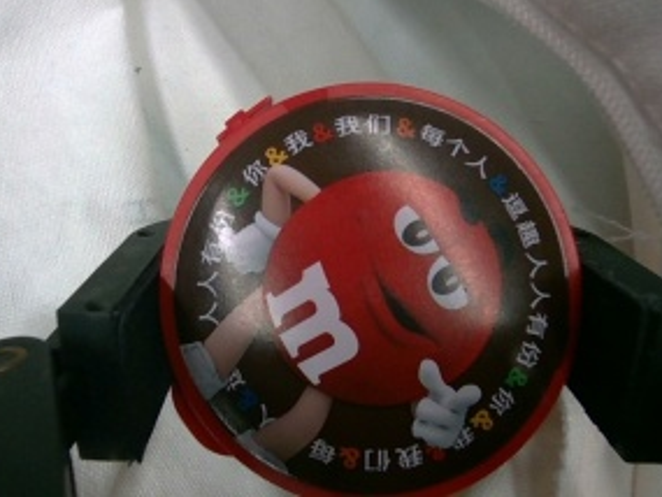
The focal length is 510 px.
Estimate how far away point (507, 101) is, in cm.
15.5
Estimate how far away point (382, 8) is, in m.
0.159
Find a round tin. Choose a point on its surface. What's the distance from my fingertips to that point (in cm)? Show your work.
Where the fingertips would meet: at (352, 247), depth ~ 11.2 cm
Round tin: at (372, 268), depth ~ 6.4 cm
Ahead = object depth - fingertip depth = 6.4 - 11.2 = -4.8 cm
Right of the fingertips ~ -0.1 cm
Down from the fingertips ~ 0.0 cm
Total distance = sqrt(ahead**2 + right**2 + down**2) = sqrt((-4.8)**2 + (-0.1)**2 + 0.0**2) = 4.8 cm
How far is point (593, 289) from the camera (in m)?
0.073
